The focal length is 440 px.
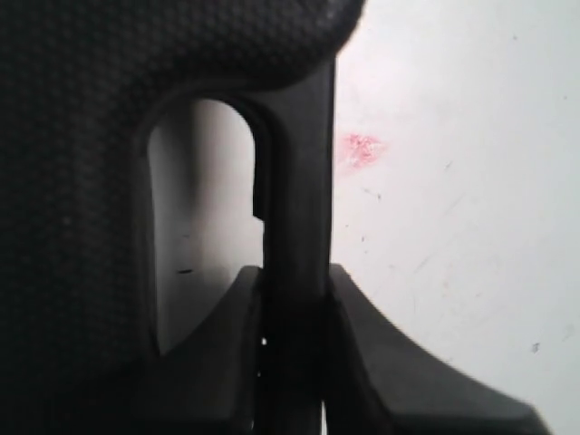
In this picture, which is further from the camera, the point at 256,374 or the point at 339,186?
the point at 339,186

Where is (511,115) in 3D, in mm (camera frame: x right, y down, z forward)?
(84, -31, 169)

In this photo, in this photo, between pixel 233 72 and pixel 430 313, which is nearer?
pixel 233 72

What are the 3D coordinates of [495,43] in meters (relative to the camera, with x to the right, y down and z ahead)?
(0.073, -0.055, 0.160)

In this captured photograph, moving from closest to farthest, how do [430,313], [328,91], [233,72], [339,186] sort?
[233,72] → [328,91] → [339,186] → [430,313]

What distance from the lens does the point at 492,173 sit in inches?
6.74

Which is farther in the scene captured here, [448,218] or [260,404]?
[448,218]

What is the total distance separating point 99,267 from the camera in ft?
0.23

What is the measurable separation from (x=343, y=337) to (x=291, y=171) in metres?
0.04

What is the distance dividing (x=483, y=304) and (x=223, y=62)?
0.16 m

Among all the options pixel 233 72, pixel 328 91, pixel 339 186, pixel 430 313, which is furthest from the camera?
pixel 430 313

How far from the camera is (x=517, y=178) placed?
17.6cm

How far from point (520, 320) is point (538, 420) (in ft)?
0.52

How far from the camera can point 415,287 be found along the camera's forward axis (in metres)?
0.17

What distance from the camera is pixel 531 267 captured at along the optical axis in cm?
18.8

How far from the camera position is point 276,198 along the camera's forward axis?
9.7 cm

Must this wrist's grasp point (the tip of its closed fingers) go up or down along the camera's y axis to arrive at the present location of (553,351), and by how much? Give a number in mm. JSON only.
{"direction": "down", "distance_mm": 38}

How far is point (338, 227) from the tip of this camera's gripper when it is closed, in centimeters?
4.2

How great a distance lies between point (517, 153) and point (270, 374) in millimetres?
129

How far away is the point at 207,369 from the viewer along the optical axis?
6.8 cm

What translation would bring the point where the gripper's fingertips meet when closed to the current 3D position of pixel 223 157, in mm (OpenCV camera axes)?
(-21, -44, 14)

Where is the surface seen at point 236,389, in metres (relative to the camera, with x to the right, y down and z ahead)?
(-0.007, 0.026, 0.062)

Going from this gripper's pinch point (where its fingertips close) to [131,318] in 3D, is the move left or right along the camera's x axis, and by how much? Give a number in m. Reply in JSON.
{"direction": "left", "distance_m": 0.027}

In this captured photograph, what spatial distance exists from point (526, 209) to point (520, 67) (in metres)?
0.06

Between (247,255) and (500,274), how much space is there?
4.25 inches

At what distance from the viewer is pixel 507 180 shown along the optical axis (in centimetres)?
17.5

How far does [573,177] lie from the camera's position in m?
0.19
